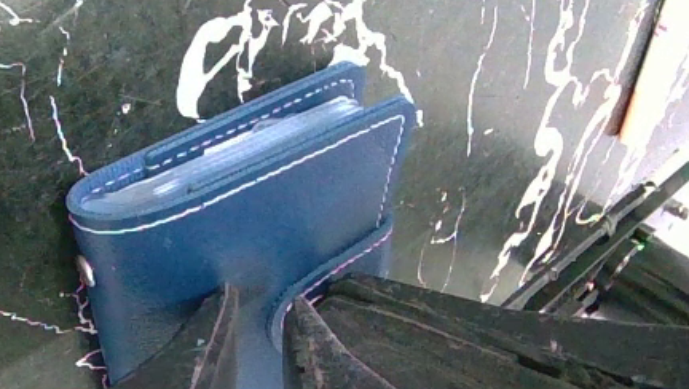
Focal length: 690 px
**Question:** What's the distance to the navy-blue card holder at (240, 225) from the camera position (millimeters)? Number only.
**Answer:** 134

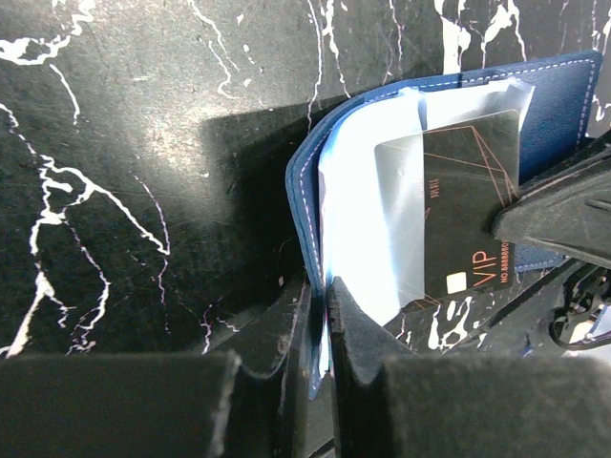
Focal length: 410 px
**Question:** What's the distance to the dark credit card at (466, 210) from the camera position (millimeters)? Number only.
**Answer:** 166

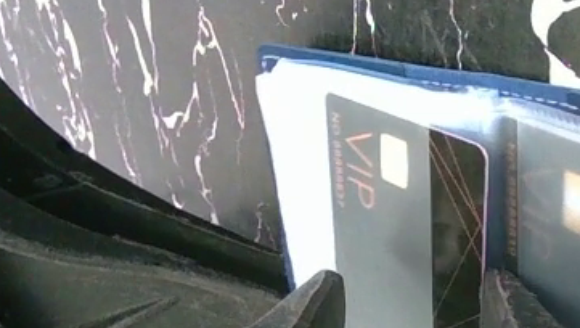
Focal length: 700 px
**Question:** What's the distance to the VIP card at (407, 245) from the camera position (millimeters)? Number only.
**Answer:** 161

